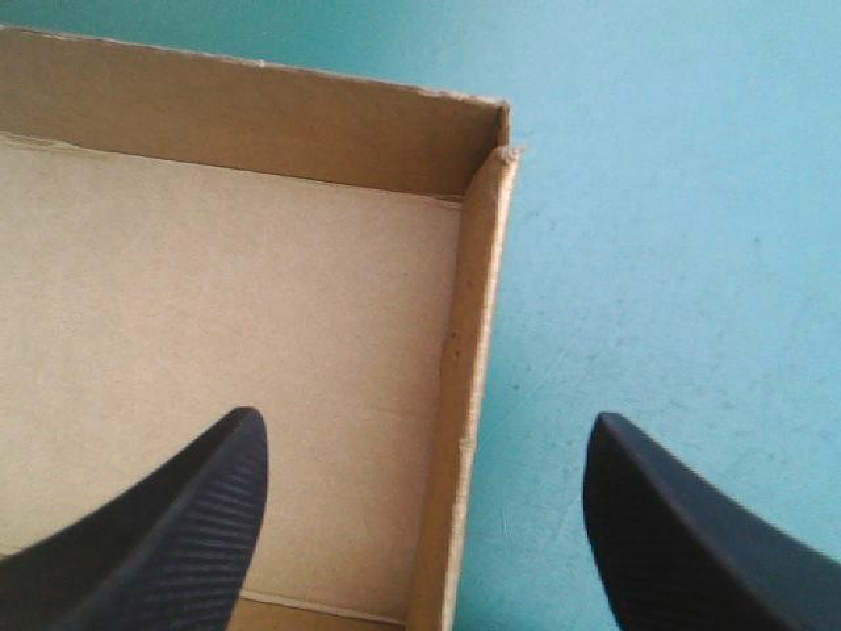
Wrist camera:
Q1. Before grasping the box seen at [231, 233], does the gripper need to go left? Write 1 for yes and 0 for no.
A1. 1

Q2. The box — depth?
A2. 0.282 metres

